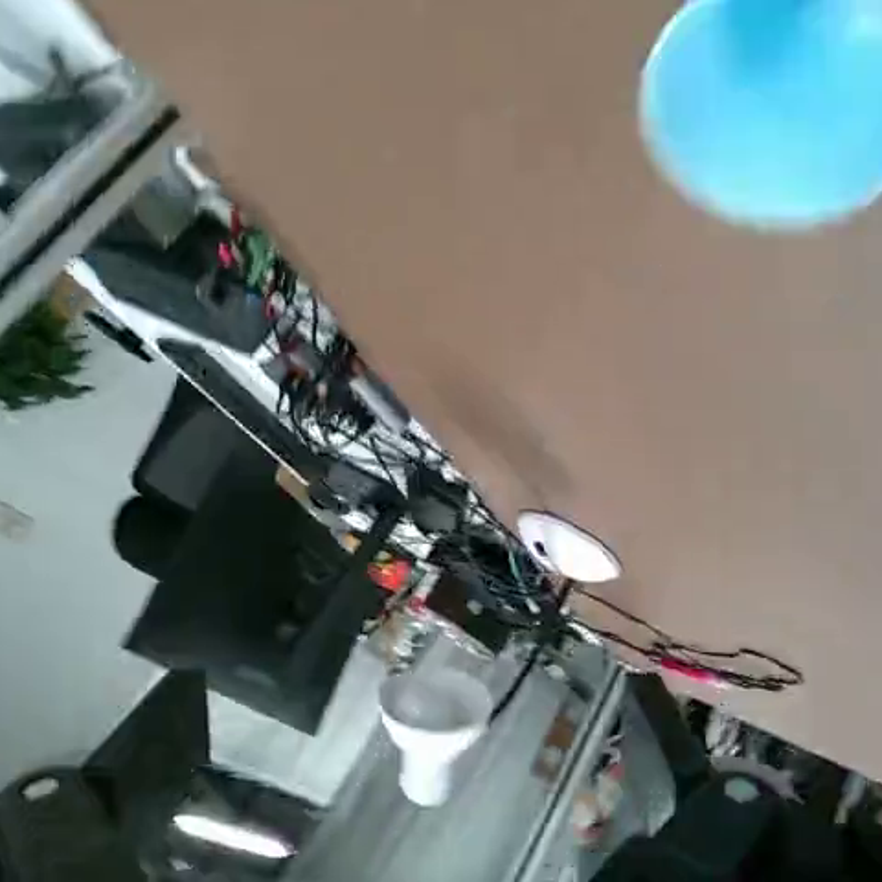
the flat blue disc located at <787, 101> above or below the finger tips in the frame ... Above.
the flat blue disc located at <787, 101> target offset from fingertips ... 4.4 inches to the right; 6.0 inches up; 3.6 inches forward.
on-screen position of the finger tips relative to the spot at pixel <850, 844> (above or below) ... Above.
